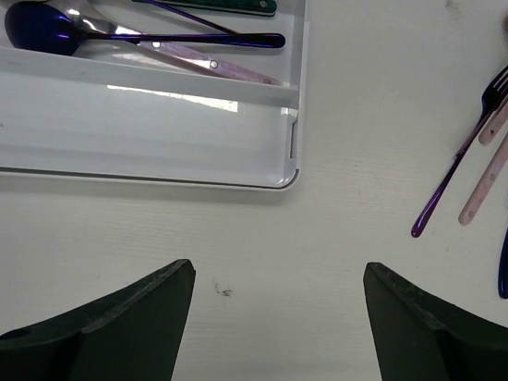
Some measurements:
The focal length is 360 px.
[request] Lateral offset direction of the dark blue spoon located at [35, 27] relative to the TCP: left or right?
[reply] Left for the dark blue spoon located at [35, 27].
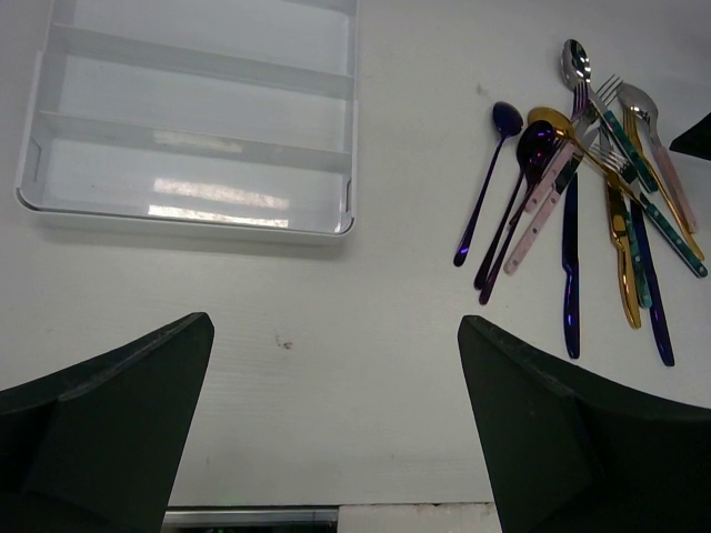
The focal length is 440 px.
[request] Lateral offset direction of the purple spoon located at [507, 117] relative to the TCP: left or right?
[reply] Right for the purple spoon located at [507, 117].
